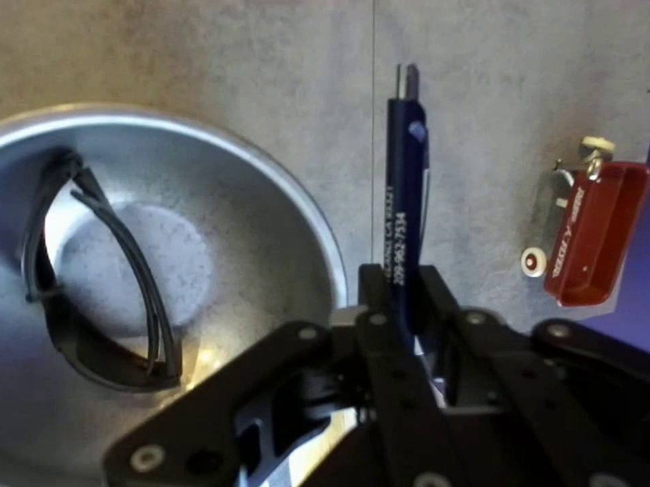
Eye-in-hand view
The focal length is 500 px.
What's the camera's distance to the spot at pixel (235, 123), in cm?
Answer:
~27.9 centimetres.
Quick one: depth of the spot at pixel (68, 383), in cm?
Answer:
~28.5 centimetres.
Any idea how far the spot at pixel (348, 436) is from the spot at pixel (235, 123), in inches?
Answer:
~8.7 inches.
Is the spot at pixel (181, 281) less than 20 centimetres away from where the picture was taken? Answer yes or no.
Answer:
No.
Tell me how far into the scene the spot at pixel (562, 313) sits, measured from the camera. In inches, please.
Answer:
~16.4 inches.
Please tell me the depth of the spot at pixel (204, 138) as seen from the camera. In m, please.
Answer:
~0.203 metres.
